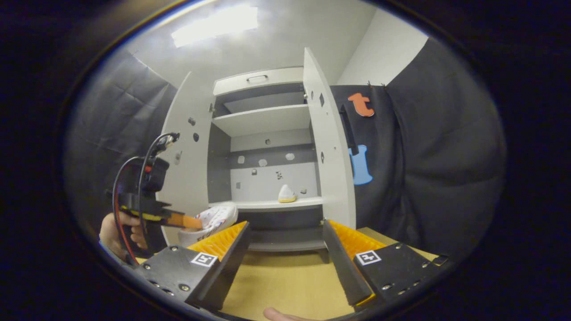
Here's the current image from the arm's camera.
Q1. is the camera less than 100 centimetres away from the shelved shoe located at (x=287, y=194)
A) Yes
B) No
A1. A) Yes

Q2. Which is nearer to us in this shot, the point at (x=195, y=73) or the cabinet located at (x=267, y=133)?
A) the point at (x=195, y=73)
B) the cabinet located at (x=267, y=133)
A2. A) the point at (x=195, y=73)

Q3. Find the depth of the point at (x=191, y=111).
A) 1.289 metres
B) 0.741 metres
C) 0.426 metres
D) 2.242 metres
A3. C) 0.426 metres

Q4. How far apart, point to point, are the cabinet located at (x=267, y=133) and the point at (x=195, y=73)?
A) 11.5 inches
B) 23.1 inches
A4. B) 23.1 inches

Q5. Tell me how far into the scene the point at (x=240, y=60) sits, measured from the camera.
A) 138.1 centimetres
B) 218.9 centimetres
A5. A) 138.1 centimetres

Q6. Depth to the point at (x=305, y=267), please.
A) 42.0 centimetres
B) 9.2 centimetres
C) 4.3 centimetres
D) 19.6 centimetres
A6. A) 42.0 centimetres

